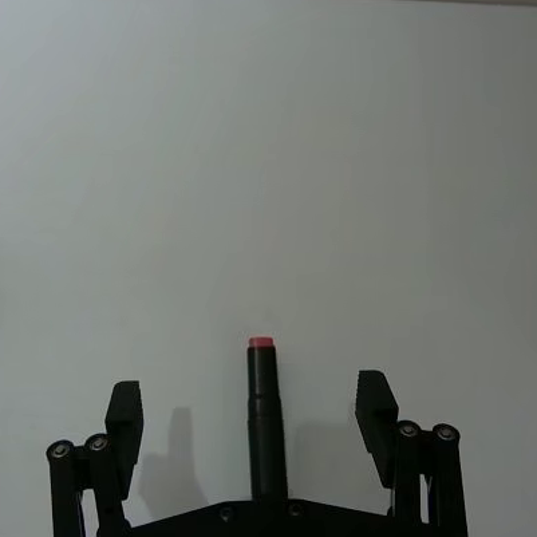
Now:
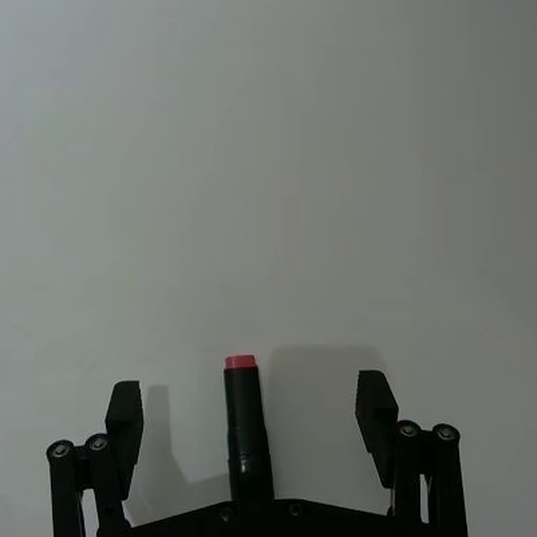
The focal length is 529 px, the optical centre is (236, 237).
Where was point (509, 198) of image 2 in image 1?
[503, 221]
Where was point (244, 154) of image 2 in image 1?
[271, 174]
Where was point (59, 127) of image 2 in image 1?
[118, 147]
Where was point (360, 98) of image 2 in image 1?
[373, 132]
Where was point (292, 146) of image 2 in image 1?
[313, 169]
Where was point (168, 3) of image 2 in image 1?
[212, 49]
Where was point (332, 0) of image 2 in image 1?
[352, 50]
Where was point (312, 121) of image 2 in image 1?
[331, 149]
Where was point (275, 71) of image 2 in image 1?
[300, 107]
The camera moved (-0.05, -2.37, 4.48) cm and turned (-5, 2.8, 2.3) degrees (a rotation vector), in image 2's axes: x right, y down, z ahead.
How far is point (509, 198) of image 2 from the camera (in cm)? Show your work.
Same point in image 1: (503, 221)
Lens distortion: small
Without the rotation = (503, 221) rotated by (5, -2.8, -2.3) degrees = (471, 165)
Shift in x = 471 - 509 = -38 px
Pixels from centre = 471 - 236 = 235 px
Depth = (focal length * move right - pixels from centre * move ahead) / shift = (529 * (-0.05) - 235 * 4.48) / (-38) = (-26.45 - 1052.8) / (-38) = -1079.25 / (-38) = 28.4 cm
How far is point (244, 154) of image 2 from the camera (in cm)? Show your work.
Same point in image 1: (271, 174)
Lens distortion: small
Without the rotation = (271, 174) rotated by (5, -2.8, -2.3) degrees = (242, 126)
Shift in y = 126 - 154 = -28 px
Pixels from centre = 126 - 237 = -111 px
Depth = (focal length * move down - pixels from centre * move ahead) / shift = (529 * (-2.37) - (-111) * 4.48) / (-28) = (-1253.73 - (-497.28)) / (-28) = -756.45 / (-28) = 27.0 cm
